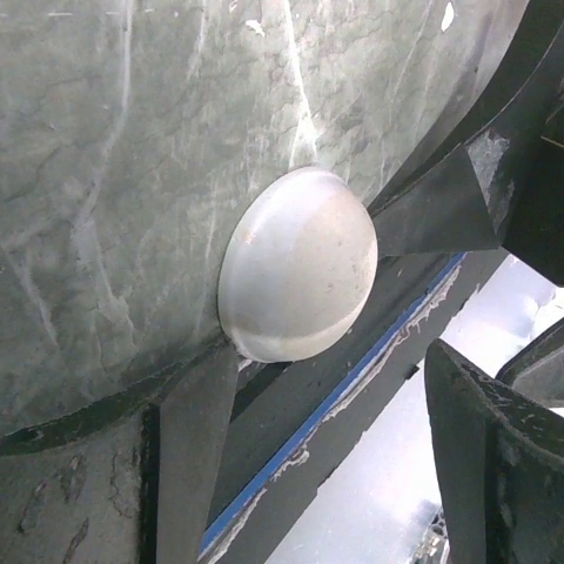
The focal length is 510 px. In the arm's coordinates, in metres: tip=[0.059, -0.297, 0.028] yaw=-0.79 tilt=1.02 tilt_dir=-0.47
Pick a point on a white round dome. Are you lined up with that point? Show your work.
White round dome: pixel (297, 275)
Spot straight below the gripper: (309, 336)
Error right in the picture ≈ 0.001 m
Error up in the picture ≈ 0.020 m
Picture right, in the arm's axes = (cos(yaw), sin(yaw)) = (cos(-0.79), sin(-0.79)) = (0.704, -0.710)
Picture up, in the arm's axes = (-sin(yaw), cos(yaw)) = (0.710, 0.704)
Move = error right * picture right + error up * picture up = 0.001 * (0.704, -0.710) + 0.020 * (0.710, 0.704) = (0.015, 0.013) m
Target = tip + move = (0.059, -0.297) + (0.015, 0.013) = (0.074, -0.284) m
Distance to move = sqrt(0.015^2 + 0.013^2) = 0.01985 m
Lined up (within 0.02 m)? 0.01985 < 0.02, so yes
